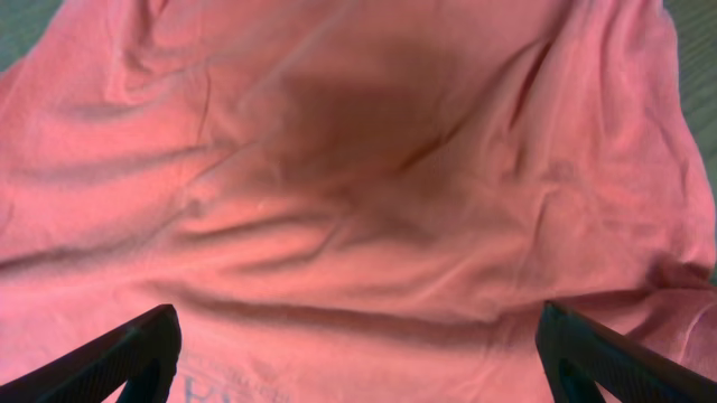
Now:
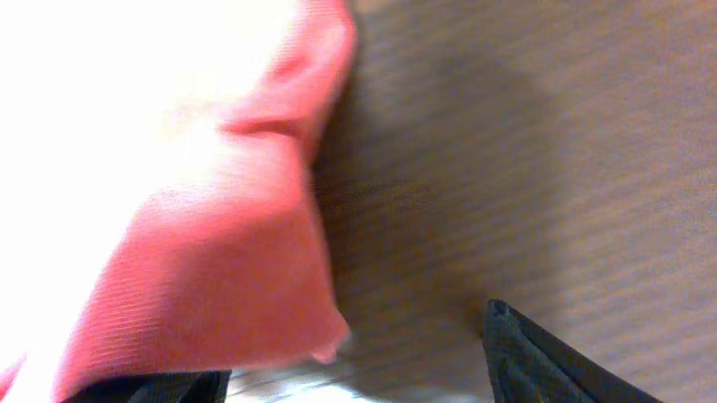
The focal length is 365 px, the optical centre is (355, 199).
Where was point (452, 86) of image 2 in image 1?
[371, 83]
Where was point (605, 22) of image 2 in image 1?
[433, 54]
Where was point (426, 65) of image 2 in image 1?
[360, 75]
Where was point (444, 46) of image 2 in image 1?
[367, 66]
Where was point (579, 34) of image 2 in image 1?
[423, 59]
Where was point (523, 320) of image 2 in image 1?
on the gripper
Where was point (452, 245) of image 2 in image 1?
[376, 150]
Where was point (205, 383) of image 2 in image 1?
on the gripper
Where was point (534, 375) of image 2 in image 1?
on the gripper
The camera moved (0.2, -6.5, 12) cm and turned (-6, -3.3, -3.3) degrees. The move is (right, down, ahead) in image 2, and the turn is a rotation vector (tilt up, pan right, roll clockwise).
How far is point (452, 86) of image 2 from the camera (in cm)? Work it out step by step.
Same point in image 1: (371, 83)
Lens distortion: small
Without the rotation = (371, 83) rotated by (6, 3.3, 3.3) degrees = (401, 40)
Parallax in x = 401 - 452 = -51 px
Pixels from centre = 401 - 355 = 46 px
Depth = (focal length * move right - pixels from centre * move ahead) / parallax = (365 * 0.2 - 46 * 12) / (-51) = (73 - 552) / (-51) = -479 / (-51) = 9.4 cm
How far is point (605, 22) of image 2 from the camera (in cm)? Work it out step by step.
Same point in image 1: (433, 54)
Lens distortion: small
Without the rotation = (433, 54) rotated by (6, 3.3, 3.3) degrees = (470, 11)
Parallax in x = 470 - 605 = -135 px
Pixels from centre = 470 - 355 = 115 px
Depth = (focal length * move right - pixels from centre * move ahead) / parallax = (365 * 0.2 - 115 * 12) / (-135) = (73 - 1380) / (-135) = -1307 / (-135) = 9.7 cm
